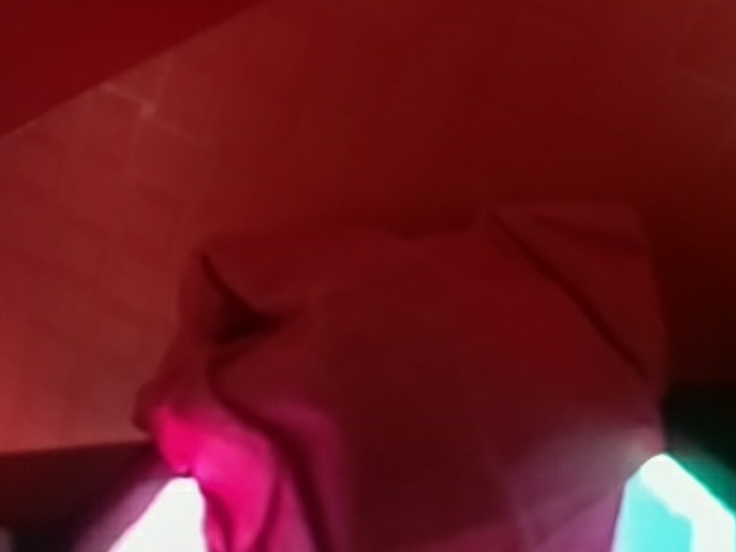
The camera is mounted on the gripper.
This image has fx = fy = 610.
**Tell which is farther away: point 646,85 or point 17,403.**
Point 17,403 is deeper.

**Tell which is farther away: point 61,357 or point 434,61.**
Point 61,357 is deeper.

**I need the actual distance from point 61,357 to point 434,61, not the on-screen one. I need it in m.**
0.065 meters

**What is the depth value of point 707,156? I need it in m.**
Its depth is about 0.068 meters.

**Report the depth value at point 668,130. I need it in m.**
Maybe 0.068 meters.

